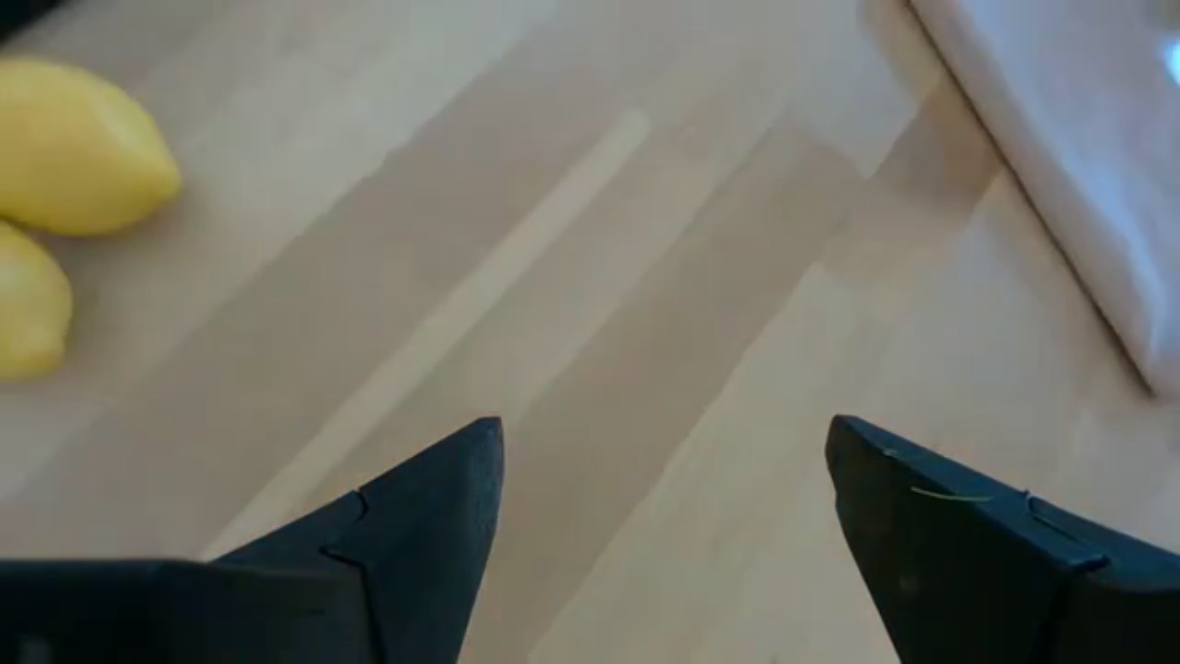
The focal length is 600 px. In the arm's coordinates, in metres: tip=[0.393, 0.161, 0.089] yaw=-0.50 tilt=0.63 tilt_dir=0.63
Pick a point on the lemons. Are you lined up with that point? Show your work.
Lemons: pixel (74, 142)
Going straight down, the gripper lands at: (544, 455)
Error right in the picture: about -0.126 m
Error up in the picture: about 0.074 m
Picture right, in the arm's axes = (cos(yaw), sin(yaw)) = (cos(-0.50), sin(-0.50)) = (0.878, -0.479)
Picture up, in the arm's axes = (-sin(yaw), cos(yaw)) = (0.479, 0.878)
Move = error right * picture right + error up * picture up = -0.126 * (0.878, -0.479) + 0.074 * (0.479, 0.878) = (-0.075, 0.125) m
New position = tip + move = (0.393, 0.161) + (-0.075, 0.125) = (0.318, 0.286) m
Length of the move = sqrt((-0.075)^2 + 0.125^2) = 0.146 m
Lined up (within 0.02 m)? 0.146 >= 0.02, so no
